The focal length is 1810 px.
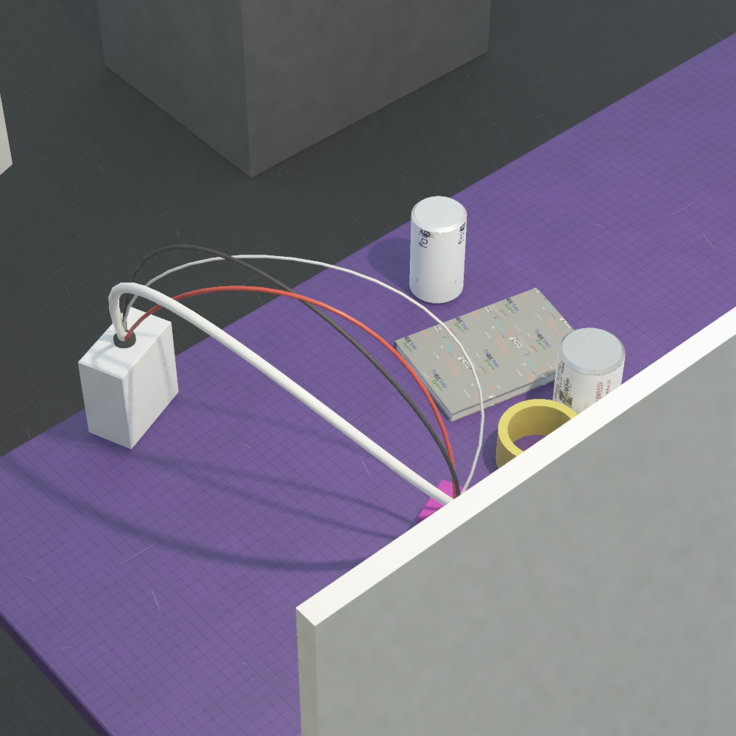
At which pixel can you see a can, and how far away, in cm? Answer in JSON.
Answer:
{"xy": [437, 249], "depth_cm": 214.5}

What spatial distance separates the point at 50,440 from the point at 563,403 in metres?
0.581

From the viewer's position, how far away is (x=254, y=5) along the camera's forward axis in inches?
122.51

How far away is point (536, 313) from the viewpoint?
2.180 meters

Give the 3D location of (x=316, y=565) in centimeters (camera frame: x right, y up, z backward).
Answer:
(-5.5, -21.0, -192.7)

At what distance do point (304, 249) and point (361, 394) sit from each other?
1.151m

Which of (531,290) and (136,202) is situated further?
(136,202)

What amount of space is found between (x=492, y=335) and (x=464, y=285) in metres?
0.107

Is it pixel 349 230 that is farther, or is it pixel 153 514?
pixel 349 230

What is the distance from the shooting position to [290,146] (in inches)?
133.27

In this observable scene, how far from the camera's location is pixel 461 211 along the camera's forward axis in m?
2.147

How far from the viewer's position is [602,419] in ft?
4.419

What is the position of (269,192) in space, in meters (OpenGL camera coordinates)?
(-0.182, 0.323, -3.335)

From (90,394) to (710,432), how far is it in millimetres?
787

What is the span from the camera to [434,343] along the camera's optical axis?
2144mm

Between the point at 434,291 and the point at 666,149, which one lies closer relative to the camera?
the point at 434,291

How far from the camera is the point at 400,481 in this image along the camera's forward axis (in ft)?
6.594

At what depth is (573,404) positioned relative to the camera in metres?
2.019
